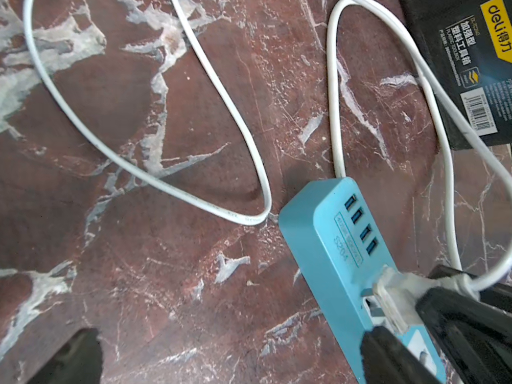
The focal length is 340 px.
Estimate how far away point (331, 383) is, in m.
0.222
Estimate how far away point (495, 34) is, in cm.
29.9
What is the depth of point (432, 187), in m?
0.333
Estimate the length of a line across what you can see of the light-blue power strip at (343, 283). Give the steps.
Actual size ~ 5.7 cm
Edge pixels: (315, 298), (393, 260)
Size in pixels = sqrt((393 - 315)**2 + (298 - 260)**2) = 87 px
